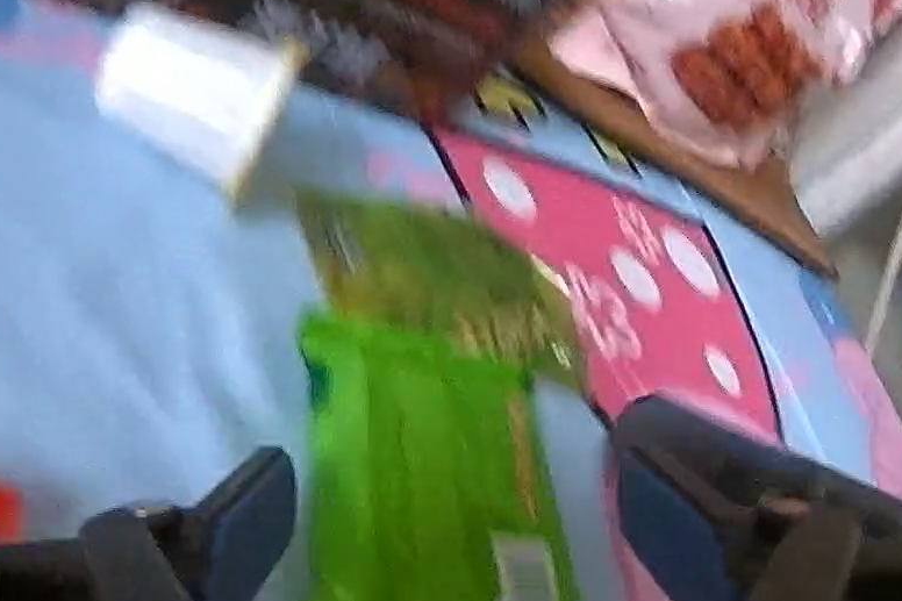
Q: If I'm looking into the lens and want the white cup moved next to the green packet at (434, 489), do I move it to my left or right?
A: Left
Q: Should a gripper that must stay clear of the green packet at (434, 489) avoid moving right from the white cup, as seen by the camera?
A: Yes
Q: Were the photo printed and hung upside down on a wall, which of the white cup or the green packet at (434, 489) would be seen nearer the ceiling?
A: The green packet
